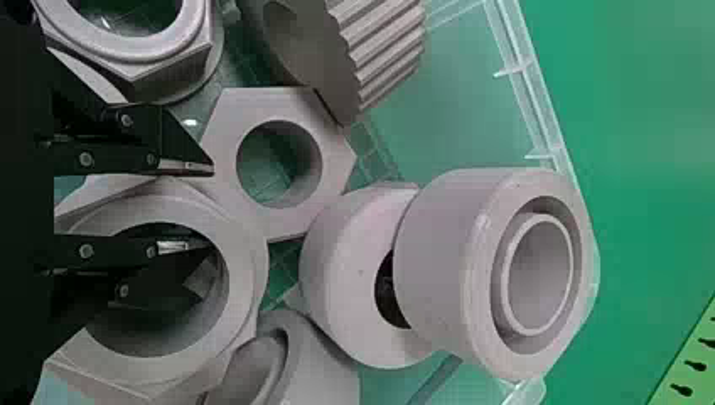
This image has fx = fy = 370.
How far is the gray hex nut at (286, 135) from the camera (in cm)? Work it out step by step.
Real size ≈ 7.6 cm
Opposite edges: (239, 202), (316, 95)
Size in pixels = √((316 − 239)² + (202 − 95)²) = 132 px
Distance from the camera = focal length × real size ÷ size in pixels = 370 × 7.6 ÷ 132 = 21.3 cm
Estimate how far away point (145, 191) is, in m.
0.14
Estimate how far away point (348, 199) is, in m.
0.20
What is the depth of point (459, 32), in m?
0.18
